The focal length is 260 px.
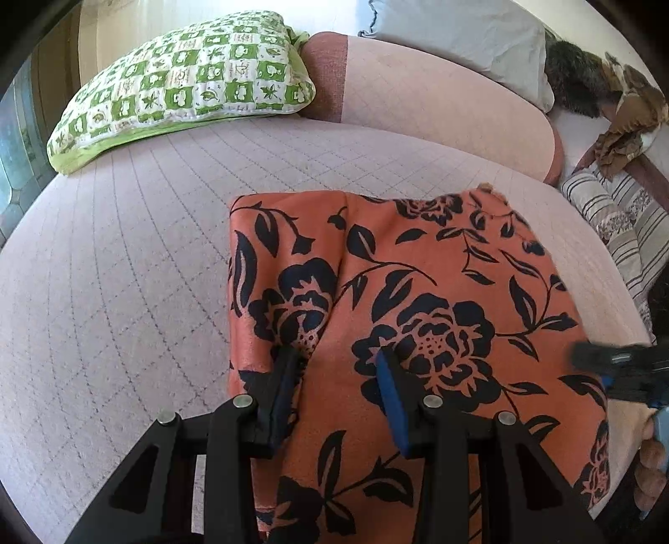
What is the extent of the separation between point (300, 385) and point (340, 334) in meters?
0.030

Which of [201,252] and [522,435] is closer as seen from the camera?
[522,435]

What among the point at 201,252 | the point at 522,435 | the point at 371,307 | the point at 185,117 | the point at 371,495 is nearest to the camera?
the point at 522,435

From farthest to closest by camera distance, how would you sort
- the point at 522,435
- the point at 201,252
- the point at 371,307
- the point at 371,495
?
1. the point at 201,252
2. the point at 371,307
3. the point at 371,495
4. the point at 522,435

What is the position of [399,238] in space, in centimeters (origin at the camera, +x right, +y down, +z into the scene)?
(4.1, -2.8, 15.2)

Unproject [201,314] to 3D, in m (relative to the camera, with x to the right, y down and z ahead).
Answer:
(-0.075, 0.018, 0.134)

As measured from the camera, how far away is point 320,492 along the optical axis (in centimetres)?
7.4

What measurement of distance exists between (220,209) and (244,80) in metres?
0.256

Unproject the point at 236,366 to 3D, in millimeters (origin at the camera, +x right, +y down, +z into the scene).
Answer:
(-41, 36, 102)

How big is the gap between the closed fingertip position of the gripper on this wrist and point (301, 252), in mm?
53

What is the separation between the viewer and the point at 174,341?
0.402ft

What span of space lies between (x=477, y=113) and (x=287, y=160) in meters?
0.479

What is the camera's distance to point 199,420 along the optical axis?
69 millimetres

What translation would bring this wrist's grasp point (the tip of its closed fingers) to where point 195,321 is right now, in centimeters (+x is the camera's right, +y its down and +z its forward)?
(-7.7, -1.3, 0.1)

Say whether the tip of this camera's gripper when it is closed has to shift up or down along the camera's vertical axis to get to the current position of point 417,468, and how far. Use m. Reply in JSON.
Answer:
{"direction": "down", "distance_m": 0.041}

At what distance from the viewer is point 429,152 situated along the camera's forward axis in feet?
1.261

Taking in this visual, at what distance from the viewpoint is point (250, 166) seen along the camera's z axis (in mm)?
251

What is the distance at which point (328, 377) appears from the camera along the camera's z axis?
105 mm

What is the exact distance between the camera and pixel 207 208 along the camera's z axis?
193 mm

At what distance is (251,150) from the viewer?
28.1 centimetres

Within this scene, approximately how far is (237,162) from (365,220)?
0.190 meters

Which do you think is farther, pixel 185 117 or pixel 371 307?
pixel 185 117

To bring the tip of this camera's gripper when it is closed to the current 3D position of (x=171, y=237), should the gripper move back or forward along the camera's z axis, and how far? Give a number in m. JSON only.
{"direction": "forward", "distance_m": 0.038}

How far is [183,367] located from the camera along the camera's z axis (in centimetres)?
11.4

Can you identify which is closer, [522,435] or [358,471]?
[522,435]

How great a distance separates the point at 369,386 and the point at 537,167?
74.5cm

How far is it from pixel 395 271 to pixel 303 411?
8.6cm
